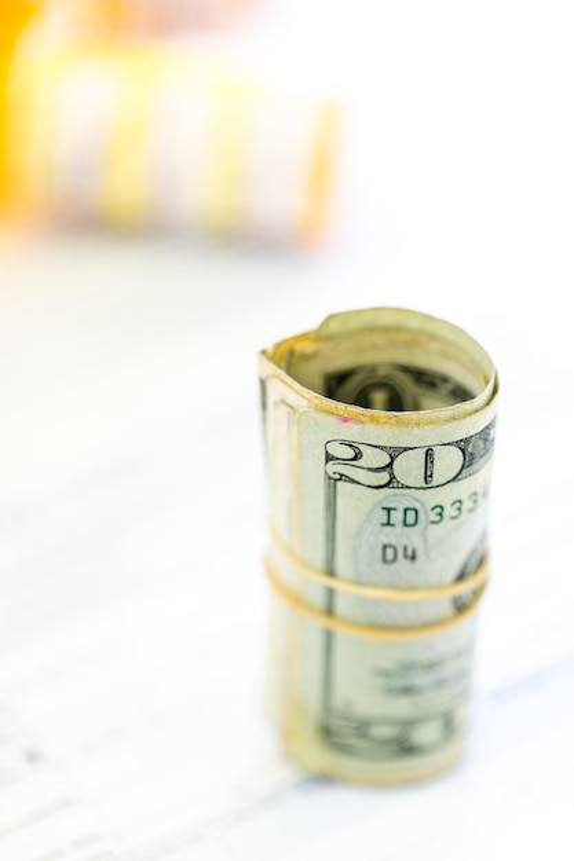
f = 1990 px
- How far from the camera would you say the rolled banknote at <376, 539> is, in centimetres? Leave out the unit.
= 30.4
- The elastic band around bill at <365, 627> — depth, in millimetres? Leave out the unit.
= 313
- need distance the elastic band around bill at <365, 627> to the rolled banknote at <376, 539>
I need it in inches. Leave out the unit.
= 0.7
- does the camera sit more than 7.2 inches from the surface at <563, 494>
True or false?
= True
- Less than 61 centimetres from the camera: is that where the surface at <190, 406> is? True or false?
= True
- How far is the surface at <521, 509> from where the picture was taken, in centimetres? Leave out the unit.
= 39.4
